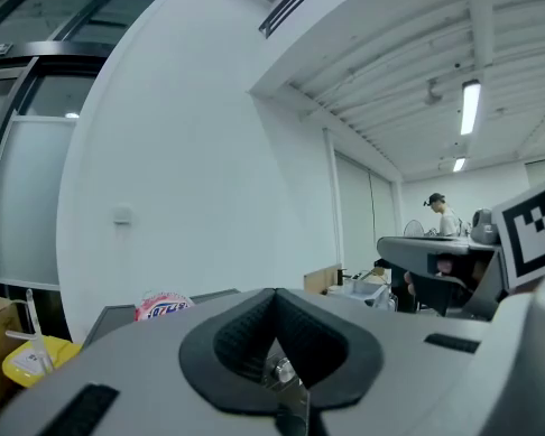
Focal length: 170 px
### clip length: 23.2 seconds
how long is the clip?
23.2 seconds

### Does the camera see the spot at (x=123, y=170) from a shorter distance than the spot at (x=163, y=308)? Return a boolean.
false

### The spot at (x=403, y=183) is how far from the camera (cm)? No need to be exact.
That's 428 cm.

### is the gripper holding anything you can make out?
can't tell for sure, there's something shiny and clear-looking between the jaws

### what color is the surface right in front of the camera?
plain grey

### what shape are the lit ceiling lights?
they're long, straight and narrow, like bars.

